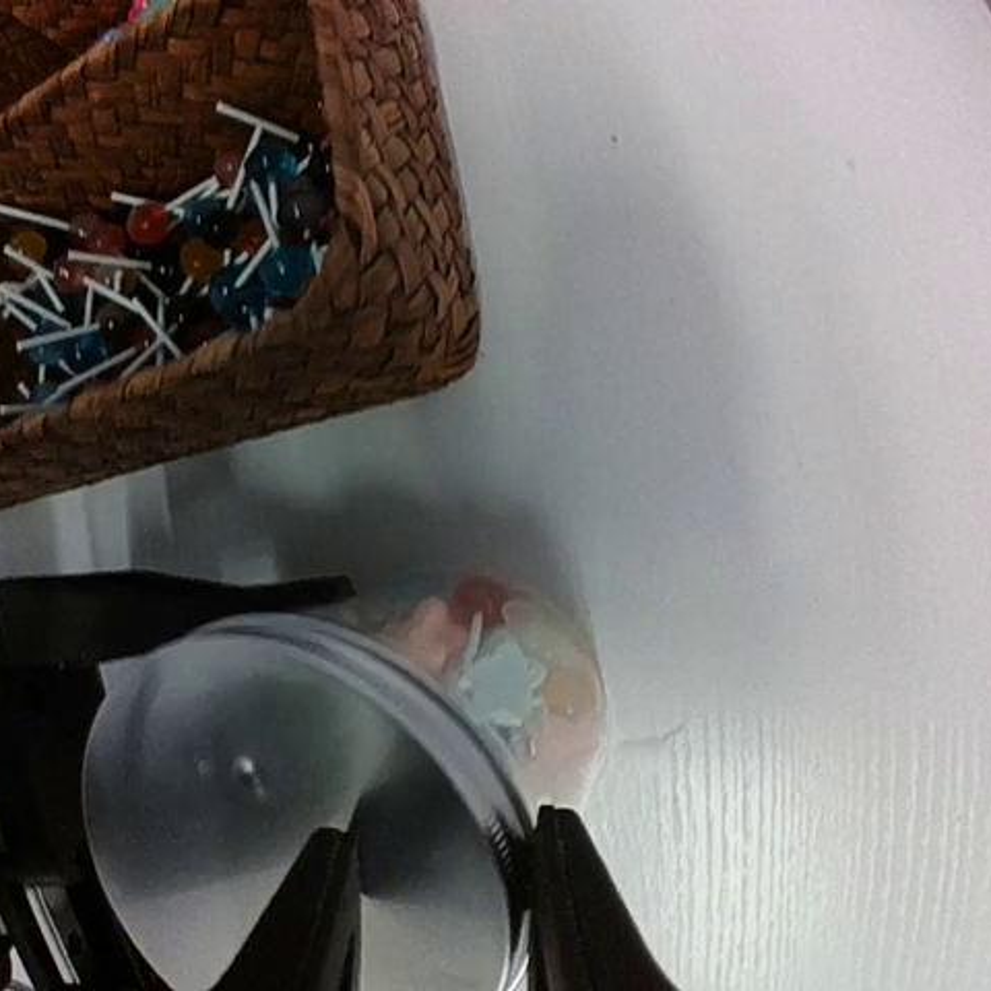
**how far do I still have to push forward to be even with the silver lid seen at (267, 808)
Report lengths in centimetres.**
1.0 centimeters

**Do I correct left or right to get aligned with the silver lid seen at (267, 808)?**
left

